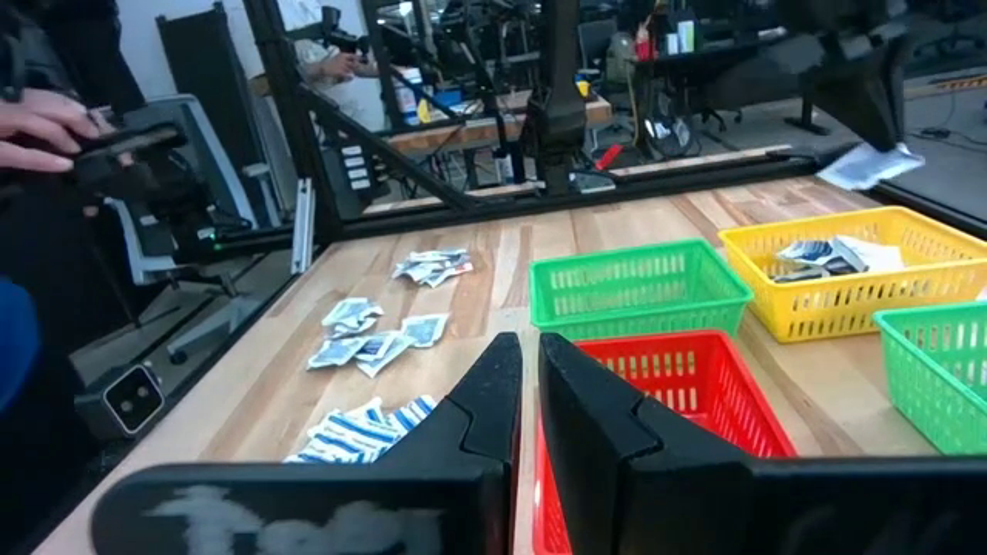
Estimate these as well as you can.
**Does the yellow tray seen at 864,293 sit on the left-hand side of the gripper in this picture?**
no

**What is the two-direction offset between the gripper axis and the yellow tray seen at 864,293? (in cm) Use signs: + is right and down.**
(24.5, 7.3)

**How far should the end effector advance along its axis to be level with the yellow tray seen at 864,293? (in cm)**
21.8

